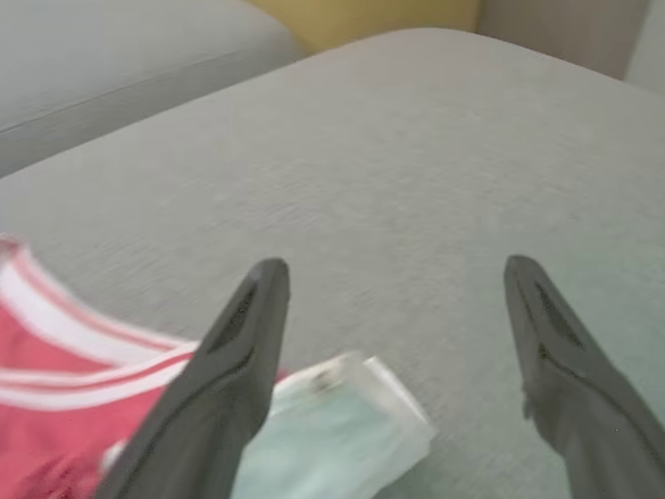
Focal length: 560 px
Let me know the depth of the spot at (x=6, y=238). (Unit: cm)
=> Roughly 31 cm.
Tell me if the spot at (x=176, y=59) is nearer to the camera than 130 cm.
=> yes
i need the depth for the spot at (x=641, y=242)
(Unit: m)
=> I'd say 0.32 m.
